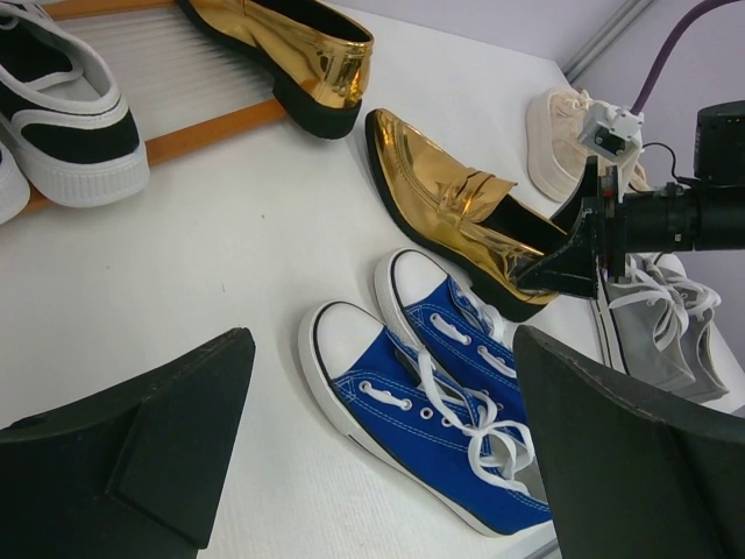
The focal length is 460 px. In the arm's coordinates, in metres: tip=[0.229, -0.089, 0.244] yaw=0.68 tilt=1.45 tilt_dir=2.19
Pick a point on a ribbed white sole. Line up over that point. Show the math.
Ribbed white sole: pixel (14, 185)
Spot straight below the gripper: (242, 462)
Gap right in the image ≈ -0.184 m
Gap up in the image ≈ 0.143 m
Image right, in the arm's axes = (cos(yaw), sin(yaw)) = (cos(0.68), sin(0.68)) = (0.778, 0.629)
Image up, in the arm's axes = (-sin(yaw), cos(yaw)) = (-0.629, 0.778)
Move = gap right · image right + gap up · image up = -0.184 · (0.778, 0.629) + 0.143 · (-0.629, 0.778) = (-0.233, -0.004) m
Target = tip + move = (0.229, -0.089) + (-0.233, -0.004) = (-0.004, -0.093) m
Length of the move = √((-0.233)² + (-0.004)²) = 0.233 m
Lined up already (within 0.02 m)? 0.233 ≥ 0.02, so no
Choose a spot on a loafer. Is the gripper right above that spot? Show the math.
Loafer: pixel (317, 51)
Spot straight below the gripper: (242, 462)
Gap right in the image ≈ -0.010 m (measured parallel to the ground, though from here the point appears right of the landing spot)
Gap up in the image ≈ 0.334 m
Image right, in the arm's axes = (cos(yaw), sin(yaw)) = (cos(0.68), sin(0.68)) = (0.778, 0.629)
Image up, in the arm's axes = (-sin(yaw), cos(yaw)) = (-0.629, 0.778)
Move = gap right · image right + gap up · image up = -0.010 · (0.778, 0.629) + 0.334 · (-0.629, 0.778) = (-0.218, 0.254) m
Target = tip + move = (0.229, -0.089) + (-0.218, 0.254) = (0.011, 0.165) m
Length of the move = √((-0.218)² + 0.254²) = 0.335 m
Lined up (within 0.02 m)? 0.335 ≥ 0.02, so no
